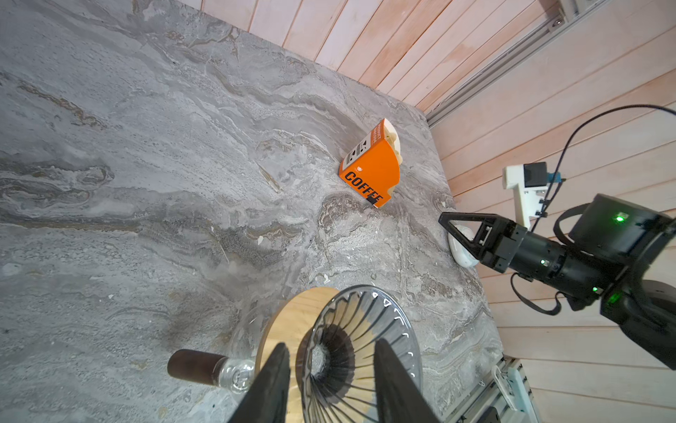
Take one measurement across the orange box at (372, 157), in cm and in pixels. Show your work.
Actual span ≈ 9.9 cm
Edges: (358, 143), (398, 183)
Apparent span = √((398 − 358)² + (183 − 143)²) = 57 px
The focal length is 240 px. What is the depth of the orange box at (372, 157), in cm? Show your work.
Depth = focal length × actual span ÷ apparent span = 240 × 9.9 ÷ 57 = 41.7 cm
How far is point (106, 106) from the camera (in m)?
0.276
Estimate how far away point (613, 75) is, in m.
0.518
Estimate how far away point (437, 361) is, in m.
0.469
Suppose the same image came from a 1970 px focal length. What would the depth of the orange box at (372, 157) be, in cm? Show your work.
Depth = focal length × actual span ÷ apparent span = 1970 × 9.9 ÷ 57 = 342.2 cm
